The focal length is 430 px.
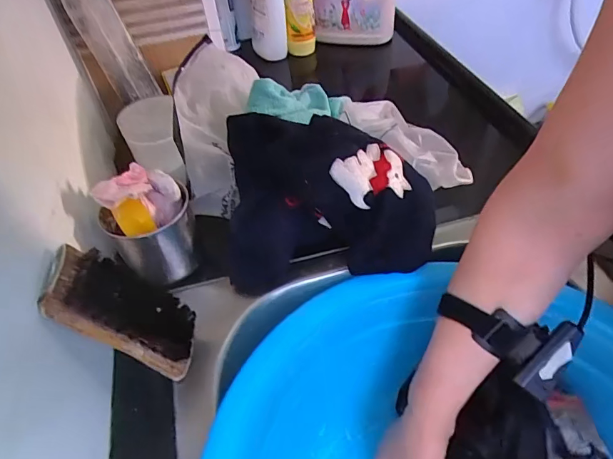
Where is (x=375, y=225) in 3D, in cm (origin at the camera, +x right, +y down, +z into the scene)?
(7.5, -0.4, 47.1)

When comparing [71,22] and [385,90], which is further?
[385,90]

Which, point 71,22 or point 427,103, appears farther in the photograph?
point 427,103

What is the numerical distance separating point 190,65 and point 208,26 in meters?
0.130

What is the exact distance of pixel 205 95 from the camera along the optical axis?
1.693 ft

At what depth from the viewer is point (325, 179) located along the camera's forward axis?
45.7cm

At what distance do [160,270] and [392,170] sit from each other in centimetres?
27.2

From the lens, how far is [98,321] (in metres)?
0.337

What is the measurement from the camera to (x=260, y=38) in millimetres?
839

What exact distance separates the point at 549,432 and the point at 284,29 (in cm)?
74.8

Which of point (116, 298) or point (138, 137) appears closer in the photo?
point (116, 298)

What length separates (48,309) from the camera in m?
0.306

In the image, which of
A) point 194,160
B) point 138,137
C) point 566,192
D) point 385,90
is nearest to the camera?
point 566,192

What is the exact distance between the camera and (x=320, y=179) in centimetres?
45.8

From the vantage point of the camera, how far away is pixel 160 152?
1.736ft

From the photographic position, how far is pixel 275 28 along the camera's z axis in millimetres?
803

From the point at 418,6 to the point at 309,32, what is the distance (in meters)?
0.297

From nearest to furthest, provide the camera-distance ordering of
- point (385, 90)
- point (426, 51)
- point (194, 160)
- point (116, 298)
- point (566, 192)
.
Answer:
point (566, 192) < point (116, 298) < point (194, 160) < point (426, 51) < point (385, 90)

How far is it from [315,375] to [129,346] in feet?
0.668

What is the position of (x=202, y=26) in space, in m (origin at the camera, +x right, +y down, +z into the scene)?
(-0.143, -0.278, 0.588)

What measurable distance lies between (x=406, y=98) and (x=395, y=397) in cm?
79.4

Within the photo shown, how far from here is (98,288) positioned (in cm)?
32.6

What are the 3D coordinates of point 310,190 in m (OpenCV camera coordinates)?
(0.004, -0.042, 0.459)
